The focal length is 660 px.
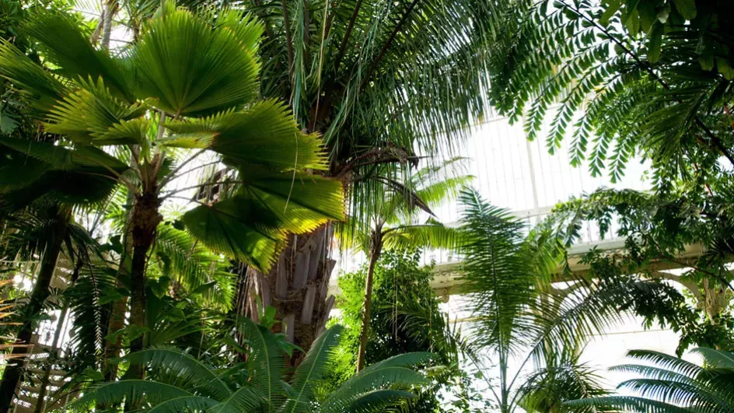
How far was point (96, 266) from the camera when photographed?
554 centimetres

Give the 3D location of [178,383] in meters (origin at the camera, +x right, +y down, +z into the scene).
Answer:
(-1.22, 1.14, 4.26)

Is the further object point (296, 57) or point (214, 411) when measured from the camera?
point (296, 57)

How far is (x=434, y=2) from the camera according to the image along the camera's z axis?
191 inches

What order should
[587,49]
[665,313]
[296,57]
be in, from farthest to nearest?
[665,313]
[587,49]
[296,57]

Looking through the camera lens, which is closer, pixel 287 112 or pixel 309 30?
pixel 287 112

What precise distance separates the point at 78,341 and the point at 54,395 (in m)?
0.64

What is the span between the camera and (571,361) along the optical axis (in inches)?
250

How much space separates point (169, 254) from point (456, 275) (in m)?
6.42

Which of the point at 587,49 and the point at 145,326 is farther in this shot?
the point at 587,49

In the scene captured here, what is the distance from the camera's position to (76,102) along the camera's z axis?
10.4 ft

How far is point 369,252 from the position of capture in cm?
874

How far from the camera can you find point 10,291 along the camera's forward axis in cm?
559

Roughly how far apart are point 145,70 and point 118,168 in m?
0.69

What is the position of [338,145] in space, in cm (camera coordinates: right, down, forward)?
(-23, -49, 527)

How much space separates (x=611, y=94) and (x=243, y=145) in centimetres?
397

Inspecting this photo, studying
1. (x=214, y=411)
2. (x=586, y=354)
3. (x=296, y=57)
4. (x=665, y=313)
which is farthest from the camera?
(x=586, y=354)

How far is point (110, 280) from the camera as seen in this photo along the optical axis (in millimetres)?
5551

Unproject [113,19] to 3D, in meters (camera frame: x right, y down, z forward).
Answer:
(-2.55, -1.88, 6.66)

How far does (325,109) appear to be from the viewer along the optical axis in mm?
5191

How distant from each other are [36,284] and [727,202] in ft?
21.0

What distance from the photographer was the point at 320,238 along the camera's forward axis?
17.1 feet

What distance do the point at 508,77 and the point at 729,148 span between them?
260 cm
